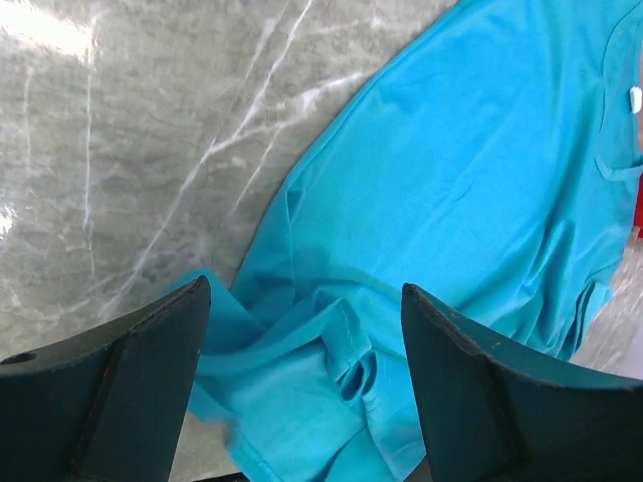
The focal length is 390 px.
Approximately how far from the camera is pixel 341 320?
10.71 inches

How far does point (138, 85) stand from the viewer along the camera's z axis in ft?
0.606

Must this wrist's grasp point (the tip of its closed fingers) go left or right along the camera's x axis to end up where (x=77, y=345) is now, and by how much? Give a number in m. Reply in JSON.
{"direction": "left", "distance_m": 0.046}

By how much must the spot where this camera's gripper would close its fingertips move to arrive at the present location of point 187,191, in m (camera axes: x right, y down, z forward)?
(-0.065, -0.046, 0.061)

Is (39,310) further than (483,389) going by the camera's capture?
Yes

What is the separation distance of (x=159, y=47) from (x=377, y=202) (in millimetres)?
162

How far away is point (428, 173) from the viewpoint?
0.972ft

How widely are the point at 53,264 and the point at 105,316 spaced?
38 mm

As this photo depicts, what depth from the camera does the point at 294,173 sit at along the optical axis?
0.235 m

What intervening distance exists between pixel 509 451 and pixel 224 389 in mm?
217

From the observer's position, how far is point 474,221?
1.120 ft

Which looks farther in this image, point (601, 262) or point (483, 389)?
point (601, 262)

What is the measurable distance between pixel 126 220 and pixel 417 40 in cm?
21.1

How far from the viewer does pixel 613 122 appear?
1.344ft

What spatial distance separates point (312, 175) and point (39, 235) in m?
0.146

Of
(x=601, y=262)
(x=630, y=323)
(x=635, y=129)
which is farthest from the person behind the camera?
(x=630, y=323)

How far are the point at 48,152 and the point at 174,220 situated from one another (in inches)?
2.50

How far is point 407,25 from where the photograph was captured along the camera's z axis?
0.252 m

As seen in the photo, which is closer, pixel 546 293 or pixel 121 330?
pixel 121 330

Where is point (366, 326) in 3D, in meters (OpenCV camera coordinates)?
(0.034, 0.062, 0.293)

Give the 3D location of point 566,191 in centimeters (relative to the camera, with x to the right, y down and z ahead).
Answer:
(24.9, -5.3, 39.4)

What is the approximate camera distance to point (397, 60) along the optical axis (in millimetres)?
253

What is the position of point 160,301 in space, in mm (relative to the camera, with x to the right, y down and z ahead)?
(-48, 17, 117)

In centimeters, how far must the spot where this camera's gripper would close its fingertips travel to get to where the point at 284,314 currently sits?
10.8

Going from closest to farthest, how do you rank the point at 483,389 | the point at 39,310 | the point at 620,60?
the point at 483,389
the point at 39,310
the point at 620,60

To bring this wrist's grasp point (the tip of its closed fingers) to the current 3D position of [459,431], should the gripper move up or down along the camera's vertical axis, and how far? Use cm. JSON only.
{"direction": "down", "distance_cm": 2.4}

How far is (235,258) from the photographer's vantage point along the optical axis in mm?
236
